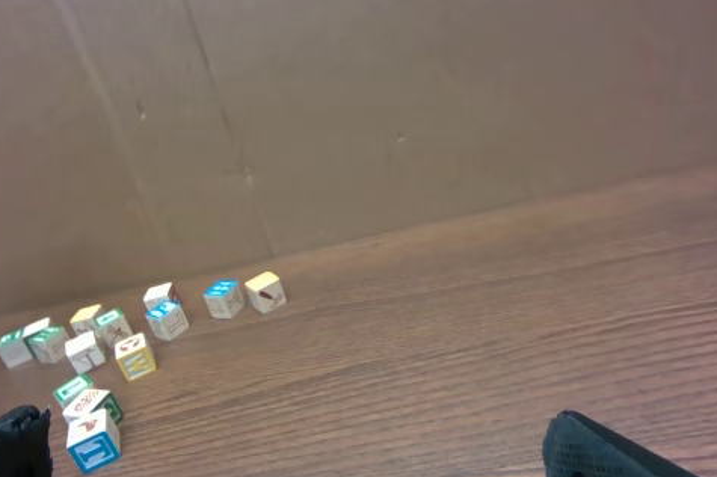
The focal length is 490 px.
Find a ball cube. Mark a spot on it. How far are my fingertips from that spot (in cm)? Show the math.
Where the fingertips would meet: pixel (310, 434), depth ≈ 9.5 cm
Ball cube: pixel (222, 295), depth ≈ 52.7 cm
Forward = object depth - fingertip depth = 52.7 - 9.5 = 43.2 cm
Right of the fingertips ≈ -9.5 cm
Down from the fingertips ≈ 0.9 cm
Distance = √(forward² + right² + down²) = √(43.2² + (-9.5)² + 0.9²) = 44.2 cm
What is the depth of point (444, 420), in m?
0.329
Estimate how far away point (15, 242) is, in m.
0.708
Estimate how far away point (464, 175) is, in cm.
58.6
